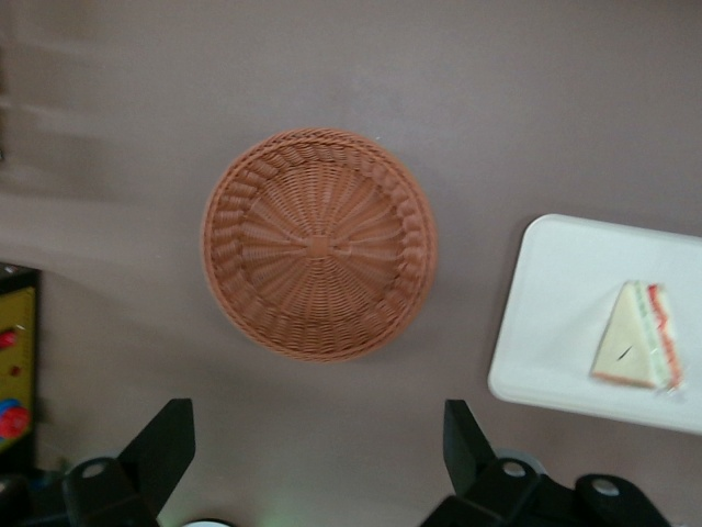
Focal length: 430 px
**Identify the one closer to the camera: the point at 601,41 or the point at 535,464.
A) the point at 601,41
B) the point at 535,464**
A

**Identify the one closer to the camera: the point at 362,343 or the point at 275,473.
A) the point at 362,343
B) the point at 275,473**
A

**Identify the one closer to the camera: the point at 675,73 or the point at 67,290.
A) the point at 67,290
B) the point at 675,73**
B

**I'd like the distance from the camera to the point at 126,233.
A) 136.7 inches
B) 42.1 inches
C) 75.8 inches
D) 23.3 inches**
D

**Next, the distance between the point at 362,343 and the point at 126,233.
A) 14.3 inches
B) 21.7 inches**
A

